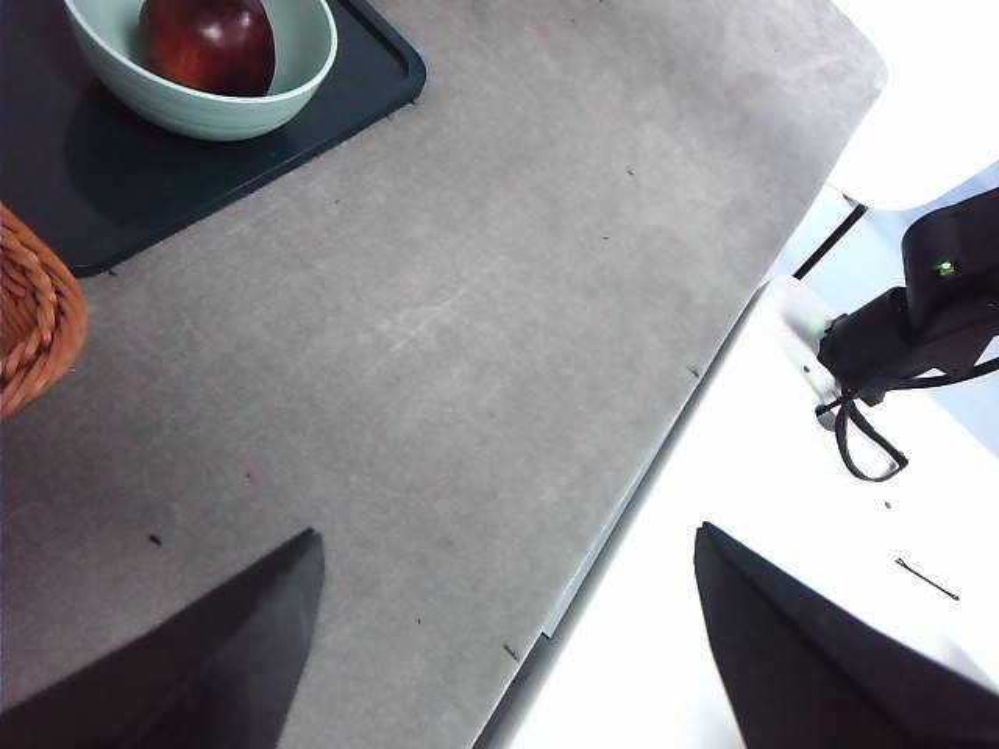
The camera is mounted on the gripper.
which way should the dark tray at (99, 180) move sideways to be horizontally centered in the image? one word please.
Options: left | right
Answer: right
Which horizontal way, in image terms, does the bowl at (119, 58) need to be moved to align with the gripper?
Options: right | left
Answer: right
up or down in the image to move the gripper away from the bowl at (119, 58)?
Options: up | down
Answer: down
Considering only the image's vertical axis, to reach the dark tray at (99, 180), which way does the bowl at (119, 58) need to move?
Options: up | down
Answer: down
